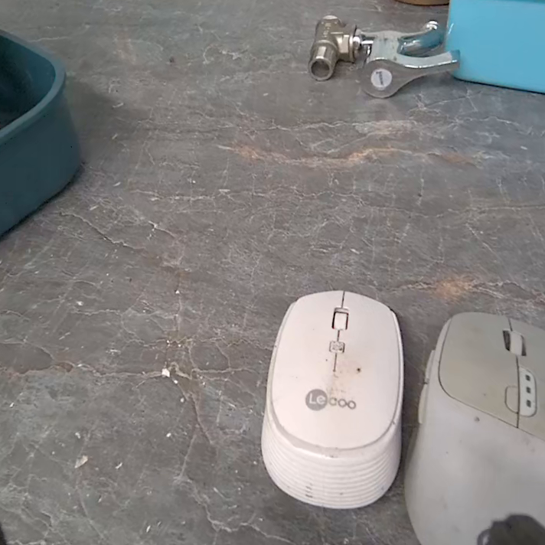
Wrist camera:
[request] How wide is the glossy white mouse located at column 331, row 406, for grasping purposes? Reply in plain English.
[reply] About 2.2 in, judging by the image.
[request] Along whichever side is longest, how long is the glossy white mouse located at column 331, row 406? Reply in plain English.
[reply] It's about 3.7 in long.
